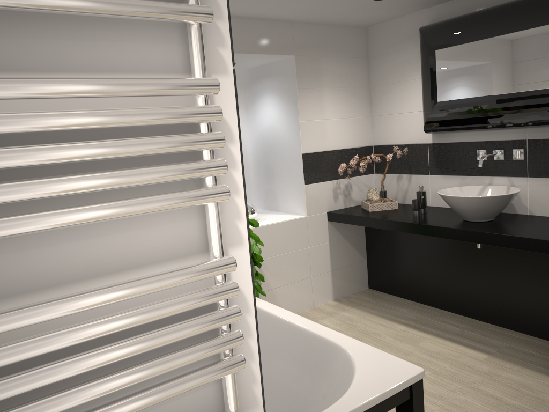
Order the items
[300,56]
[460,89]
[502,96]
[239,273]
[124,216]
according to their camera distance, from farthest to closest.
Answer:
1. [300,56]
2. [460,89]
3. [502,96]
4. [239,273]
5. [124,216]

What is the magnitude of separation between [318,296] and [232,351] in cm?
380

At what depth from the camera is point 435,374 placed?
301cm

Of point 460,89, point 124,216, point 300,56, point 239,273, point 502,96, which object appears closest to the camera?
point 124,216

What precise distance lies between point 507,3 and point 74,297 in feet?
11.8

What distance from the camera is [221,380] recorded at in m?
0.69

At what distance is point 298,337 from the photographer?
7.45 feet

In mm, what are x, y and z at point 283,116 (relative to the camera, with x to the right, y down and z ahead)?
(80, -669, 4319)

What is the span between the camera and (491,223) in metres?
3.34

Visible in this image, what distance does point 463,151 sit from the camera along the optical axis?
12.7 feet

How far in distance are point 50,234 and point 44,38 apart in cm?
22

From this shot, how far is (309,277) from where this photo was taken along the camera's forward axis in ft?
14.0

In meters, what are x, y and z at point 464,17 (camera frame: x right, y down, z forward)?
(1.41, -1.28, 3.53)

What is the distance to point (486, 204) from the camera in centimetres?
326

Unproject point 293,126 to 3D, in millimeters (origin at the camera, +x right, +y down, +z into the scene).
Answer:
(169, -563, 4213)

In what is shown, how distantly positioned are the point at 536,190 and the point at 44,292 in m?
3.62

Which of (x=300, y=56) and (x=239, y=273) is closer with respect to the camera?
(x=239, y=273)

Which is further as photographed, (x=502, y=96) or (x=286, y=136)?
(x=286, y=136)

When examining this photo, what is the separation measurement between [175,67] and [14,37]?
0.61 ft

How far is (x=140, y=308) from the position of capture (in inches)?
22.3

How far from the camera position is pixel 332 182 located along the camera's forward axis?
439 centimetres

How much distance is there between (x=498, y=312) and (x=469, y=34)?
82.1 inches

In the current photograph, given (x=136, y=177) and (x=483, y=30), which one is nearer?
(x=136, y=177)
